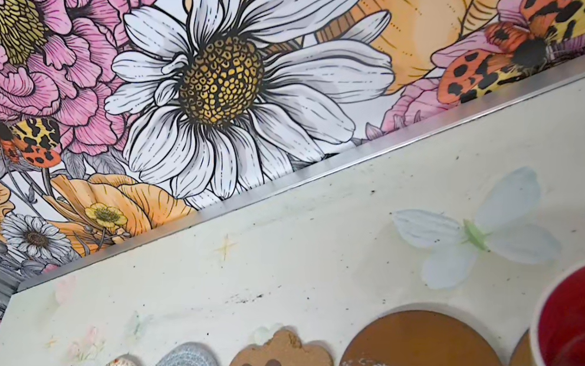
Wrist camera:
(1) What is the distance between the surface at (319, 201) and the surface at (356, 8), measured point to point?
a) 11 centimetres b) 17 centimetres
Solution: b
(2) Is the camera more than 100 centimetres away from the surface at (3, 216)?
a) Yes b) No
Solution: b
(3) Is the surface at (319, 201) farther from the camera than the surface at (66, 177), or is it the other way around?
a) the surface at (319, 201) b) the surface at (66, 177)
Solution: b
